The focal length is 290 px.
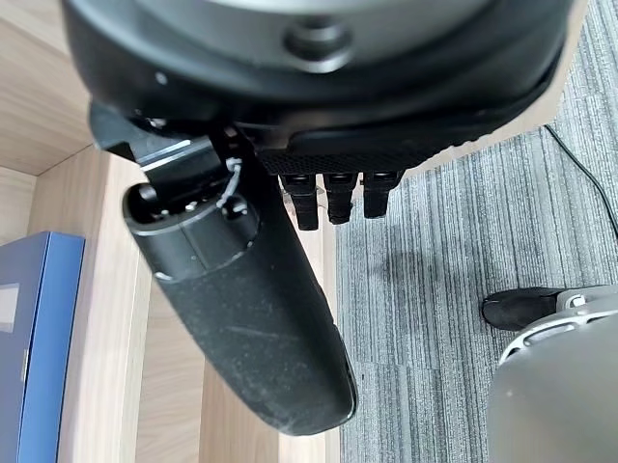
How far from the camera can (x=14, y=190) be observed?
0.41 m

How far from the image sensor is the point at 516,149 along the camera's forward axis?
1.823 feet

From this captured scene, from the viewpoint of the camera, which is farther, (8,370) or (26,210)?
(26,210)

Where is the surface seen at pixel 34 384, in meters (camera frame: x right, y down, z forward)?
(-0.288, 0.151, 0.302)

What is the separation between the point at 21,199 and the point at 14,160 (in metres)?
0.07

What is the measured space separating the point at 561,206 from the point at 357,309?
1.370 feet

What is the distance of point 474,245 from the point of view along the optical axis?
0.56m

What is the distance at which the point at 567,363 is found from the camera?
0.15 meters

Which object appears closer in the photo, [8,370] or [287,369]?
[287,369]

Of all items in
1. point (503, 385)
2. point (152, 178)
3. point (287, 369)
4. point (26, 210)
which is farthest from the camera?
point (26, 210)

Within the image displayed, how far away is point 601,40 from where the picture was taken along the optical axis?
20.10 inches

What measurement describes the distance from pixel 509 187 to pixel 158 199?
64.4cm

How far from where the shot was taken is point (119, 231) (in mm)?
310

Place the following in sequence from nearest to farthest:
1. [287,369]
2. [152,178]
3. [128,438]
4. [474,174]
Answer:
1. [152,178]
2. [287,369]
3. [128,438]
4. [474,174]

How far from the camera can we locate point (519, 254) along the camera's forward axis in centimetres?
52.8

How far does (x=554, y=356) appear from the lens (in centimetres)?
15.8

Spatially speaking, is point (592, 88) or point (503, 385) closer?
point (503, 385)

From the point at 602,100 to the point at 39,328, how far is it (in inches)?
35.02

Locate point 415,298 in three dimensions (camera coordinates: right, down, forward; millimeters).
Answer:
(219, 118, 595)

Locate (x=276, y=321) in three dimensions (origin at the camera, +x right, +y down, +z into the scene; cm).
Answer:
(-0.8, 2.1, 7.7)

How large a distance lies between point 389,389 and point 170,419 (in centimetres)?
41.4

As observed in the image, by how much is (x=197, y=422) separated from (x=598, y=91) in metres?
0.95

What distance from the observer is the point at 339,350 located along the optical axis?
0.328 ft
